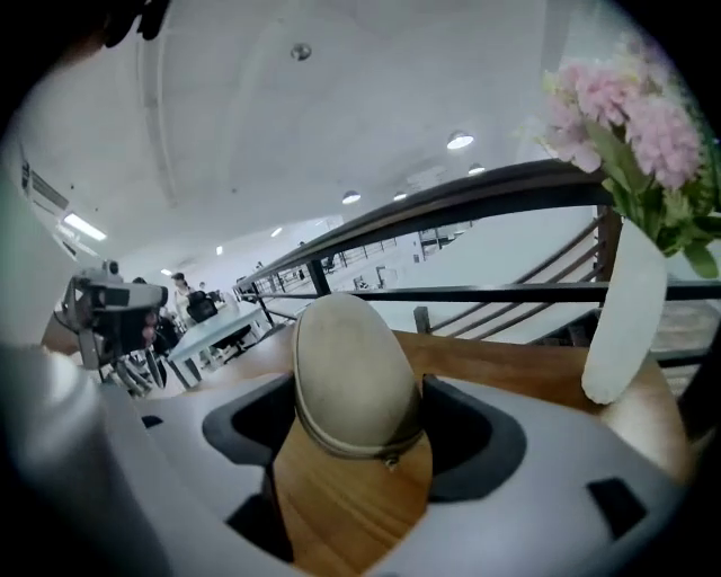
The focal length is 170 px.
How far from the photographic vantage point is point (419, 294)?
1.411ft

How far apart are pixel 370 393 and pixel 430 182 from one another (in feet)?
21.509

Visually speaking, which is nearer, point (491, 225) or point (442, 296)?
point (442, 296)

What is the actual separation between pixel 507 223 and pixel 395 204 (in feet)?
4.892

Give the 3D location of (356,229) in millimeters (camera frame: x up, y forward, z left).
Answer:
(171, 448, 7)

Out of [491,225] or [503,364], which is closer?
[503,364]

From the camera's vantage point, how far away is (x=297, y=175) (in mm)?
3673

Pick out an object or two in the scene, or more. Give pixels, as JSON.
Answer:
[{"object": "case", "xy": [345, 371]}]

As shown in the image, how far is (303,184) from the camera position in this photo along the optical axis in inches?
160.43

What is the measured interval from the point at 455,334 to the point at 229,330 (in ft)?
7.360

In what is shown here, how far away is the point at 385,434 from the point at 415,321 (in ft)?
7.862

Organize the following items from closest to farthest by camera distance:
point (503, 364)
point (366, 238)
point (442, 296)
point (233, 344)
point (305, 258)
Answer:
1. point (503, 364)
2. point (442, 296)
3. point (366, 238)
4. point (305, 258)
5. point (233, 344)

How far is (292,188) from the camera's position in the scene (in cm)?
404.1

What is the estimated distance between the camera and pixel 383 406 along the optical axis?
8.8 centimetres

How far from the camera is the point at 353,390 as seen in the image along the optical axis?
8.9 cm

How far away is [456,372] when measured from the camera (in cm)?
23.2

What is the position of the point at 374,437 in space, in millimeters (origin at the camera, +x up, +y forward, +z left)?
(-84, 81, -9)

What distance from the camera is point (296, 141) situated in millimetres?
2672
